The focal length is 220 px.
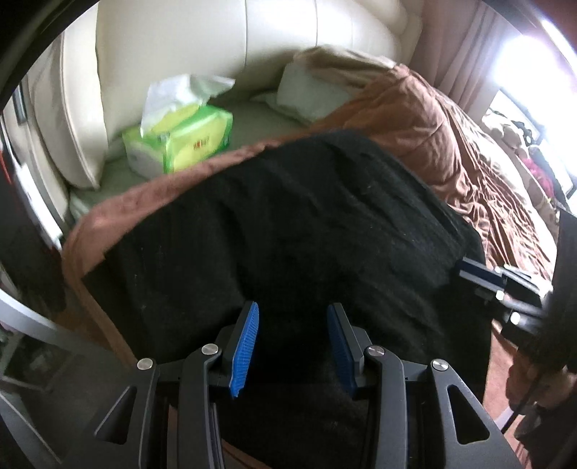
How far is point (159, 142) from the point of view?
7.57 inches

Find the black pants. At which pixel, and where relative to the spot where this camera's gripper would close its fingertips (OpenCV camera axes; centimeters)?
(307, 224), offset (1.4, -5.3, 2.2)

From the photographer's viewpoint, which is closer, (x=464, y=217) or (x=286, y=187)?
(x=286, y=187)

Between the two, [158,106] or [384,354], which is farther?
[158,106]

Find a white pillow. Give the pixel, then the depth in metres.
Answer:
[303,90], 0.359 metres

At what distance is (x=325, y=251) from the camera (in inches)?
5.64

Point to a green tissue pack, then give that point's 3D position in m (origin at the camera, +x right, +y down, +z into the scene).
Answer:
(180, 141), at (-0.122, -0.125, 0.211)

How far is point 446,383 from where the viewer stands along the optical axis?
5.0 cm

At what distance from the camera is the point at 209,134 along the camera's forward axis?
9.80 inches

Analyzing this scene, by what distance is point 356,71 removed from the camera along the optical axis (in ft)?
0.992

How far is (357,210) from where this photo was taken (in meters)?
0.168

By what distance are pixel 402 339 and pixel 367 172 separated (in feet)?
0.501

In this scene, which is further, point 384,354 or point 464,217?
point 464,217

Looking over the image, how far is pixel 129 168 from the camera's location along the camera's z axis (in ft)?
0.770

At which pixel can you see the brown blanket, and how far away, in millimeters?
(451, 144), 324 millimeters

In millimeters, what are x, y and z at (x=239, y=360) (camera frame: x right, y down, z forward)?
(-18, 41, 75)

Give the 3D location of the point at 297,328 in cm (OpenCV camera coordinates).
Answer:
(0.5, 4.2, 11.6)

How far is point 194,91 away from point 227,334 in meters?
0.274

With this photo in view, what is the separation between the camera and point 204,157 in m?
0.262

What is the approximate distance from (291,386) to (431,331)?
0.344 ft

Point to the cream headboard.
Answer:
[173, 47]

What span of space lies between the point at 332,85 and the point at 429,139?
0.205 m
